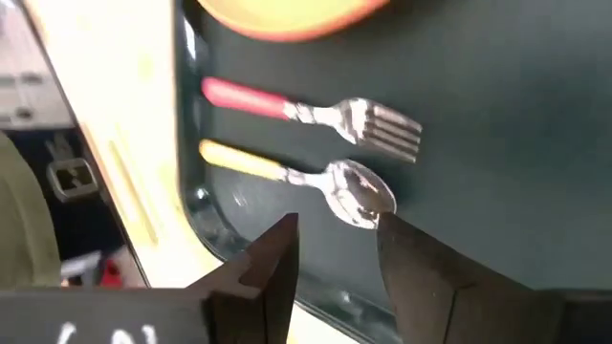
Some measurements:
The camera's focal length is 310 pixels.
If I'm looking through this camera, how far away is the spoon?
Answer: around 23.5 centimetres
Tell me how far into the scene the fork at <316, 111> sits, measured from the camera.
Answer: around 20.9 centimetres
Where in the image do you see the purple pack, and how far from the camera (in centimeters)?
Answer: not visible
